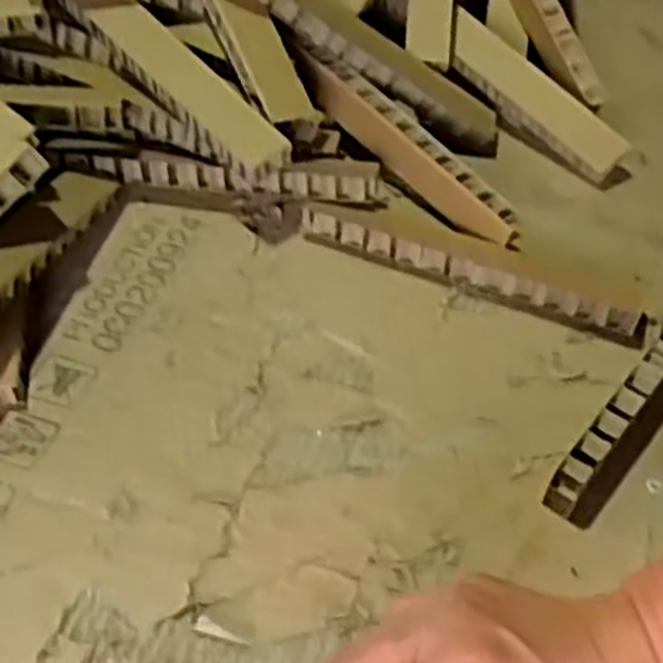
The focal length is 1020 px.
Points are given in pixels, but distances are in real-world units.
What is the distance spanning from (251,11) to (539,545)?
1.139 ft

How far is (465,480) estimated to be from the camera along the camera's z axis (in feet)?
1.657

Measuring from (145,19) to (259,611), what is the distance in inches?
14.01

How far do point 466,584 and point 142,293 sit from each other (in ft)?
0.889

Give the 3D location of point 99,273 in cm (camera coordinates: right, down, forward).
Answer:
(-13.0, -3.2, 58.3)

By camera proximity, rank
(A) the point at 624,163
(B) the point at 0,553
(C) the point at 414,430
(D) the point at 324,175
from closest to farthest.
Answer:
1. (B) the point at 0,553
2. (C) the point at 414,430
3. (D) the point at 324,175
4. (A) the point at 624,163

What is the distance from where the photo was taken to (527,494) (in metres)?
0.502

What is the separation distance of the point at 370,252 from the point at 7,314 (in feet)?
0.665

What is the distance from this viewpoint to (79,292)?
0.574m

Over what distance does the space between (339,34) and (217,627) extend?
0.358 metres

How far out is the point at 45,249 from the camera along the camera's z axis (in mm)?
550

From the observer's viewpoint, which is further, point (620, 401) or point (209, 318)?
point (209, 318)

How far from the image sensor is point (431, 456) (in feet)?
1.676

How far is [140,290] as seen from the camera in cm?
57.7

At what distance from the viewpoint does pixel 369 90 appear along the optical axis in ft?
2.045

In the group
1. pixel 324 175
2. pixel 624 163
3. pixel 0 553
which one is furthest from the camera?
pixel 624 163

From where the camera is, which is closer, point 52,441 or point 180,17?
point 52,441

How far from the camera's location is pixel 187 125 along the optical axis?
60.0 centimetres

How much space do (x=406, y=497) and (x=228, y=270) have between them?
176mm

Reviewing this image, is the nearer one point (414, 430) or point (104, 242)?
point (414, 430)

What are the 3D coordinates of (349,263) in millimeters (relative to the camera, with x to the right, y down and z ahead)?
(11, -39, 598)

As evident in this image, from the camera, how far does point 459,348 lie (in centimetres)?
56.2

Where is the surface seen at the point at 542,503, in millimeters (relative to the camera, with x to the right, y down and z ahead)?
(104, 85, 498)
